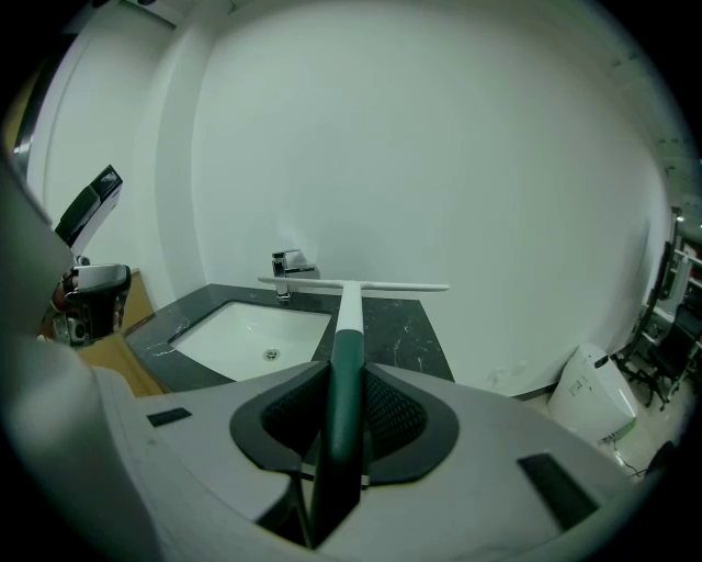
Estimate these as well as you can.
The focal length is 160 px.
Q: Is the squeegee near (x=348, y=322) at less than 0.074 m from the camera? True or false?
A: false
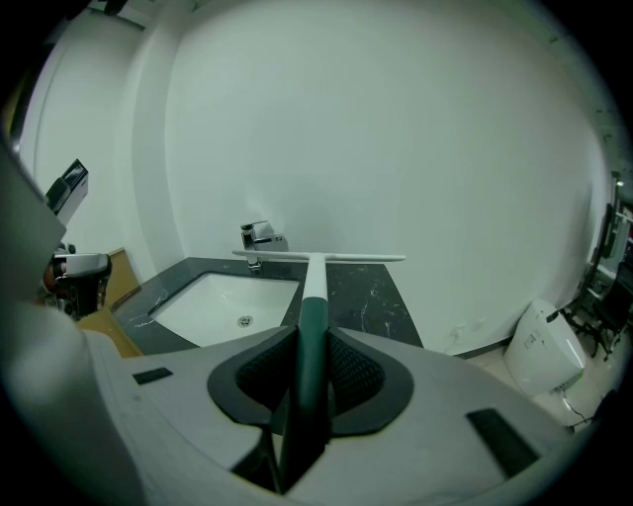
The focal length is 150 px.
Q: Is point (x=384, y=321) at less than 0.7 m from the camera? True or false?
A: true
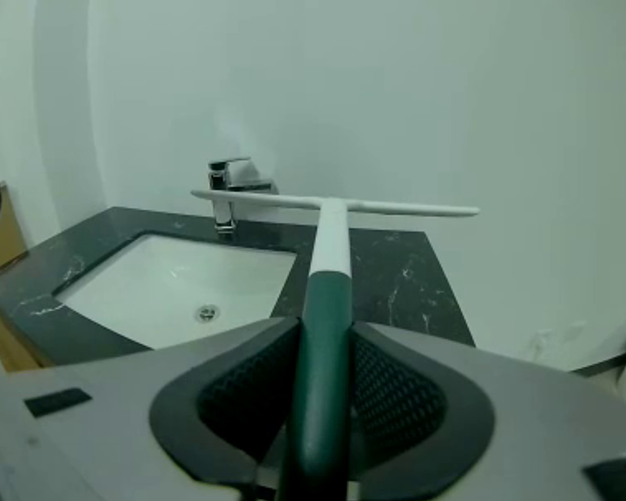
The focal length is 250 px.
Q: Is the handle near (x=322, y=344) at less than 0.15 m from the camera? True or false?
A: true
